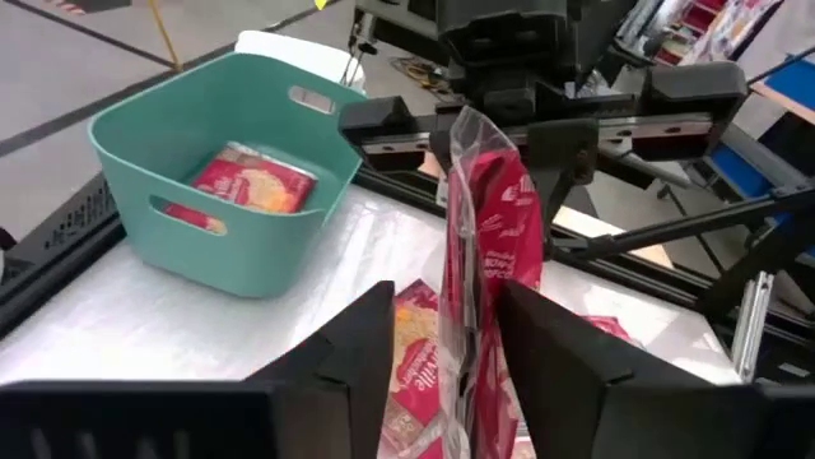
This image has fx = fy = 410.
(1) Along the gripper's pointing direction, how far is the fingertip plane from the teal basket near (229, 166) in inches? Just the number.
Solution: 13.7
(2) Figure out whether the teal basket near (229, 166) lies left or right of the hand.
Solution: left
